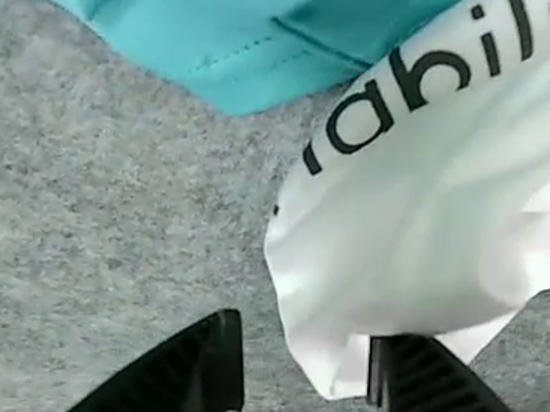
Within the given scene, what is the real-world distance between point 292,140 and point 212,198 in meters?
0.028

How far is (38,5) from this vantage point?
15.7 centimetres

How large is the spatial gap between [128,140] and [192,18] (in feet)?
0.141

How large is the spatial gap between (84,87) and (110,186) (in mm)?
29

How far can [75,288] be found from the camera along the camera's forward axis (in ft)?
0.667

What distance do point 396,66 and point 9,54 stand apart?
0.091m

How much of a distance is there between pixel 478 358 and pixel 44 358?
14.8 centimetres

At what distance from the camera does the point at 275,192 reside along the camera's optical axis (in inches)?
7.60

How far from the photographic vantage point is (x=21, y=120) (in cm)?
17.2

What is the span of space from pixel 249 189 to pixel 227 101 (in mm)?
33

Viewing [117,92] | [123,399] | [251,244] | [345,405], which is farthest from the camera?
[345,405]

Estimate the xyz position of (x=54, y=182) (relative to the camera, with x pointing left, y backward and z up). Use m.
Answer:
(0.059, -0.183, 0.006)

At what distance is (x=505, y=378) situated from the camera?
246mm

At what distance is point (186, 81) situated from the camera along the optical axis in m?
0.160

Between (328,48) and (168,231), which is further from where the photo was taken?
(168,231)

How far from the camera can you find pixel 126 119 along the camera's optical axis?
17.5 centimetres

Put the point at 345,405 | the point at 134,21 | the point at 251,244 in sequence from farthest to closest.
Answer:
the point at 345,405 → the point at 251,244 → the point at 134,21

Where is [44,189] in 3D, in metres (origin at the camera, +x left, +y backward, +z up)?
(0.062, -0.184, 0.004)

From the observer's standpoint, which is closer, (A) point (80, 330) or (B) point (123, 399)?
(B) point (123, 399)

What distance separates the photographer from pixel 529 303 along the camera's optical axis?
0.744ft

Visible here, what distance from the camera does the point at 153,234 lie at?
196mm

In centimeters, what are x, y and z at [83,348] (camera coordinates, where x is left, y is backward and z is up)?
(6.1, -21.7, -4.6)
